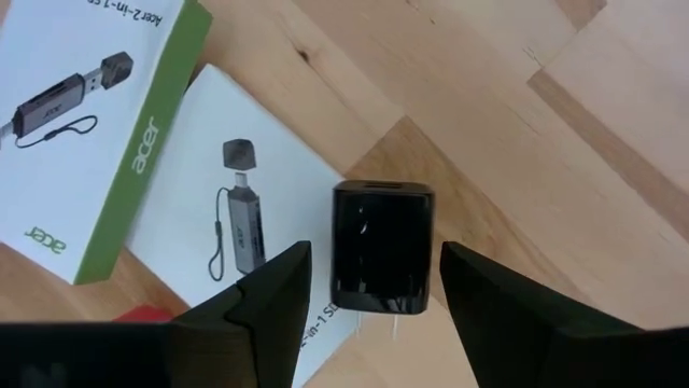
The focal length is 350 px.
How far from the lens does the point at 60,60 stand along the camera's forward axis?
0.443ft

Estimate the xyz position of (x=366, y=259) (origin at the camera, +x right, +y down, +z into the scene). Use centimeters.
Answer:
(0.6, 1.9, 10.7)

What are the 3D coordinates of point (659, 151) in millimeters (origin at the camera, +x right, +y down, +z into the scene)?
(127, -19, 140)

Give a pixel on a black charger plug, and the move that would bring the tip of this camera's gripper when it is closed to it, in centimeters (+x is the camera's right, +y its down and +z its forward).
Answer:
(382,250), offset (0.1, -0.3, -0.3)

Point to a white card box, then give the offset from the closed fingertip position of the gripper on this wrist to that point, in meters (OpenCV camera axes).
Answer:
(233, 205), offset (-0.056, -0.016, 0.031)

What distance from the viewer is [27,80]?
5.42 inches

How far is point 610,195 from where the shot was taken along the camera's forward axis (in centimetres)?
14.3

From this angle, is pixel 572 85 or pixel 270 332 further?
pixel 572 85

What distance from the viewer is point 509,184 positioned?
14.7cm

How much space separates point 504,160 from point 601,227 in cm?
4.9

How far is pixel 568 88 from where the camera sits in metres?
0.142

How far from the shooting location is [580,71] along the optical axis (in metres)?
0.141

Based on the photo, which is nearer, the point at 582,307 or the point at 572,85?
the point at 582,307

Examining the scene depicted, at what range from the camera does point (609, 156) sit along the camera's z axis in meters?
0.142

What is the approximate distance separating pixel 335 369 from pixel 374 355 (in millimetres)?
19

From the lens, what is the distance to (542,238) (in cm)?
14.7

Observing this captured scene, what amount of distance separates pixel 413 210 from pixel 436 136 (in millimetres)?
56

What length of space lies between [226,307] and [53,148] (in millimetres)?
120

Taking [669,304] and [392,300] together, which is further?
[669,304]
